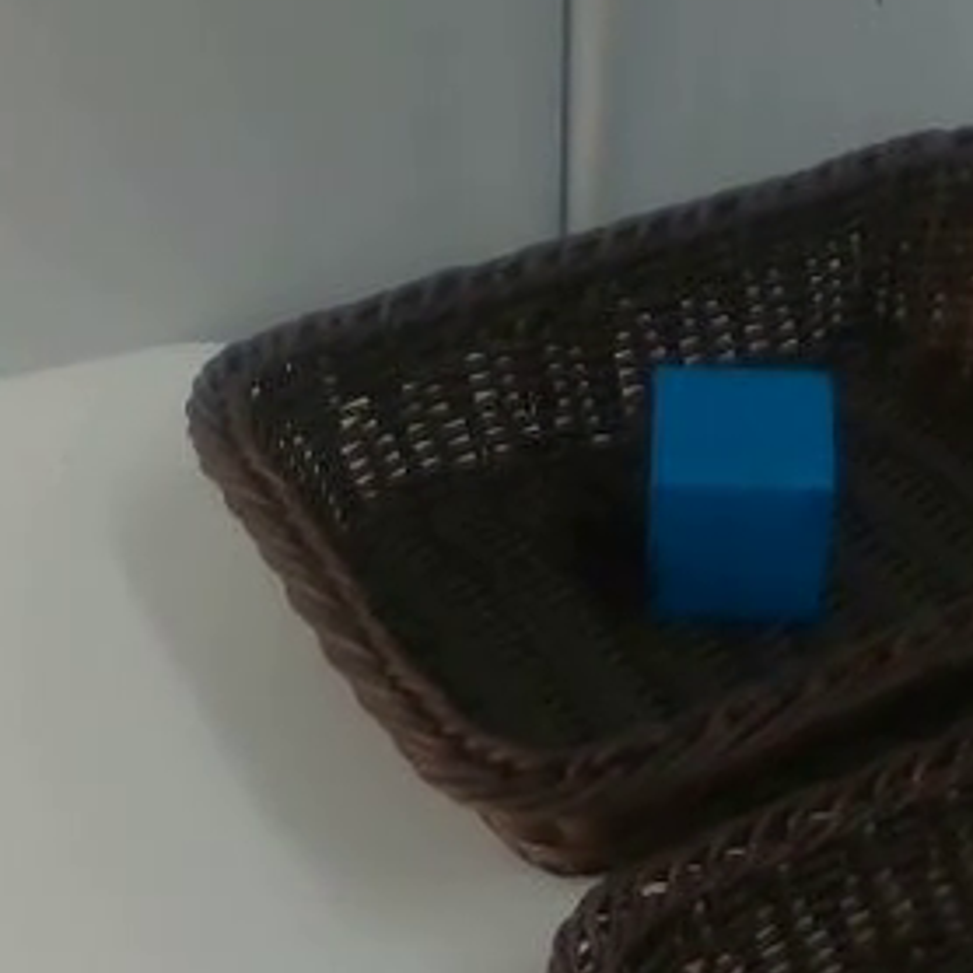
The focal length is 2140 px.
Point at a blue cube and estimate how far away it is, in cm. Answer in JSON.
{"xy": [743, 435], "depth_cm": 56.9}
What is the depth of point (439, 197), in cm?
69.7
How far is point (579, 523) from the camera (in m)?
0.624
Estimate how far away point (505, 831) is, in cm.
53.4
